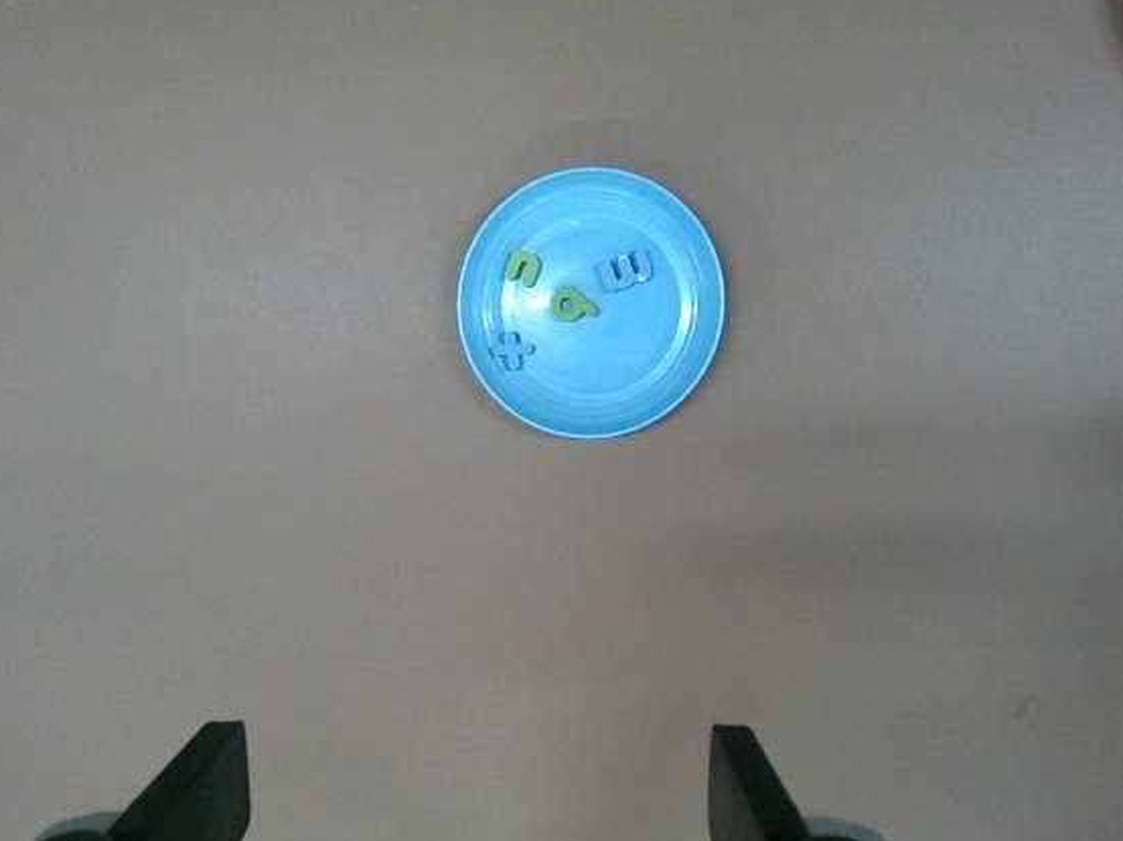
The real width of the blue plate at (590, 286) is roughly 199 millimeters.
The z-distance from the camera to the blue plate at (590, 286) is 602 millimeters.
